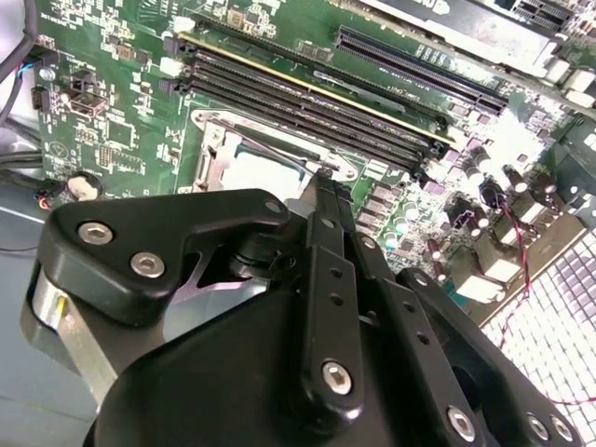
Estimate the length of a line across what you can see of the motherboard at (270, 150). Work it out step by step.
True size ≈ 30.8 cm
Edges: (43, 150), (551, 150)
Size in the image = 551 - 43 = 508 px
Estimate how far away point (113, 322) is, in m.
0.07
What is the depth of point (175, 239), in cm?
8.1
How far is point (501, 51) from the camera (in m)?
0.11
